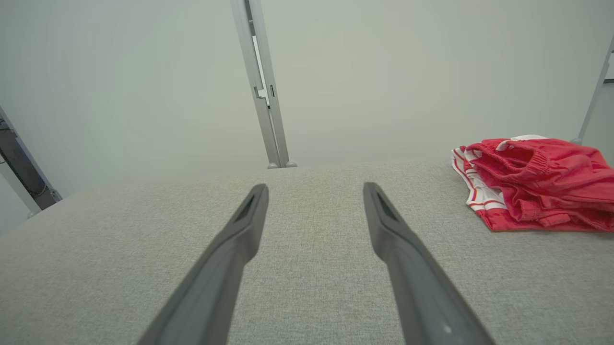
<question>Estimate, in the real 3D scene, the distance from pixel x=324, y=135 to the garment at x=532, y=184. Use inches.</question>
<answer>22.7 in</answer>
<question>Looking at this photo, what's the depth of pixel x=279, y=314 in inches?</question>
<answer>8.4 in</answer>
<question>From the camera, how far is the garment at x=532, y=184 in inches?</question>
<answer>9.7 in</answer>
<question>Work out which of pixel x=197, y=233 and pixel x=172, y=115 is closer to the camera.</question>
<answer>pixel x=197, y=233</answer>
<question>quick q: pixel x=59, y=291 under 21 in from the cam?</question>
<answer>yes</answer>
